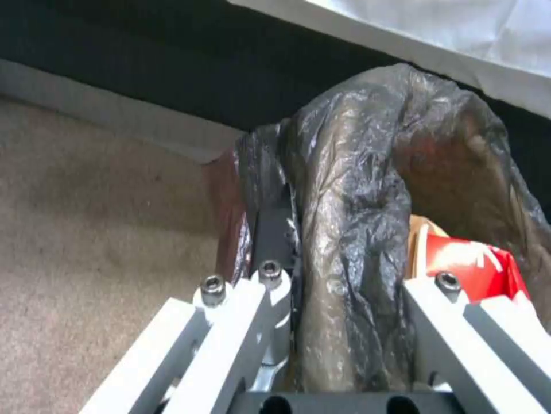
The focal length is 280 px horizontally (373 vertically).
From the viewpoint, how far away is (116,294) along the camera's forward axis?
1.378 feet

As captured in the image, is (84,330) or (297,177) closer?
(297,177)

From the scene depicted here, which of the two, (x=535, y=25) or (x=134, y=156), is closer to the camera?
(x=535, y=25)

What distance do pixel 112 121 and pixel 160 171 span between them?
0.375 feet

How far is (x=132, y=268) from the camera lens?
1.445 ft

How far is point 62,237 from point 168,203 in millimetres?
161

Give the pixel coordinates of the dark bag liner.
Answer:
(350, 242)

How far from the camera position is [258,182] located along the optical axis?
0.483 feet

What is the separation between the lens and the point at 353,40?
0.212m

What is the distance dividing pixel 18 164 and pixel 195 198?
0.285m

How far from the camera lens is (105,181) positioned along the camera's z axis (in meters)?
0.485

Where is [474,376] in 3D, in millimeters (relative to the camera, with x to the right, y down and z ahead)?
(45, 28, 62)

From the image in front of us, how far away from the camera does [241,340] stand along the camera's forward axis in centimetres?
7.5

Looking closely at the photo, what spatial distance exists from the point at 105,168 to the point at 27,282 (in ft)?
0.569

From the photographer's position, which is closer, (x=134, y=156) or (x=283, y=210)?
(x=283, y=210)

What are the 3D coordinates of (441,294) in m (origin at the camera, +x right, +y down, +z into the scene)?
(0.053, 0.021, 0.089)

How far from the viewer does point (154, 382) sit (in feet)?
0.227

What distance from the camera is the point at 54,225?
0.433 metres
